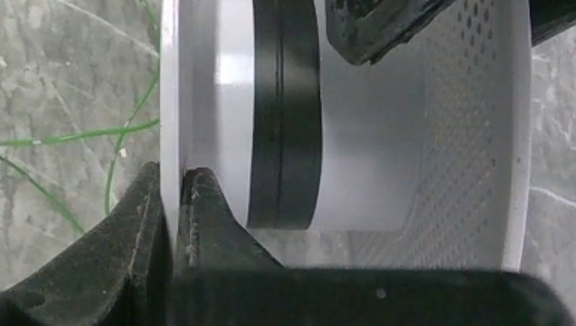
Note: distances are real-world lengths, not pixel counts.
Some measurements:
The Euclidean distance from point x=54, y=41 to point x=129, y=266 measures two hundred twenty-two millimetres.
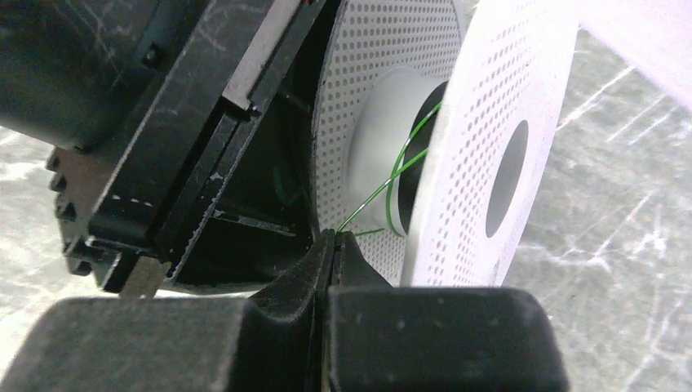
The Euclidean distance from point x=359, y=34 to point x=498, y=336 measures one hundred twenty-eight millimetres.
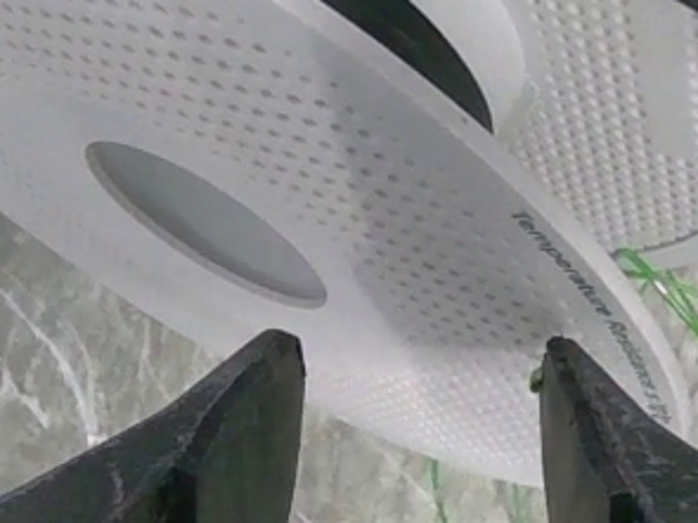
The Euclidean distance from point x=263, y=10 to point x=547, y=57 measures ninety-nine millimetres.
